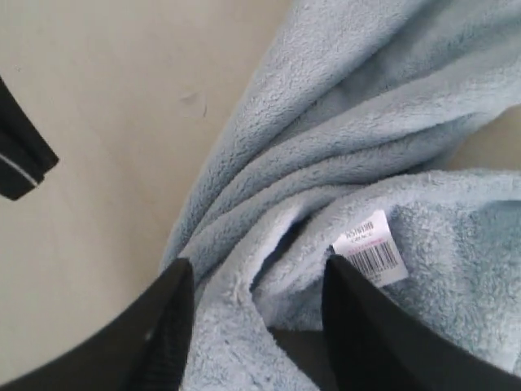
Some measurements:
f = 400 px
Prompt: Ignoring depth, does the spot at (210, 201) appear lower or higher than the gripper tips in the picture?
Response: higher

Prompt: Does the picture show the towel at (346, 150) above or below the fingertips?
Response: above

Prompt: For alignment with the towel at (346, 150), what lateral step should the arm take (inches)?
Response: 1.8 inches to the right

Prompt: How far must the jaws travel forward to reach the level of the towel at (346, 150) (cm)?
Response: 9.5 centimetres

